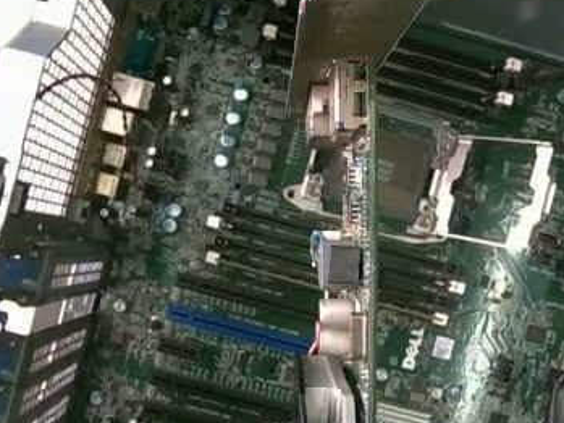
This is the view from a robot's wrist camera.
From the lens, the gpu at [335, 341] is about 147 mm away.
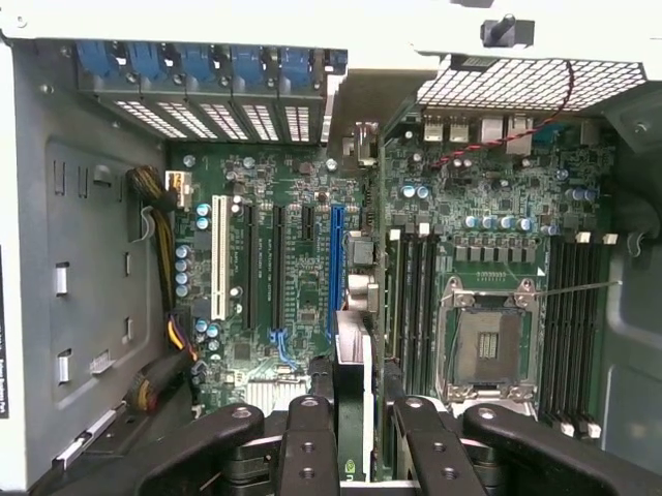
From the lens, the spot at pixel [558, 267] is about 302 mm away.
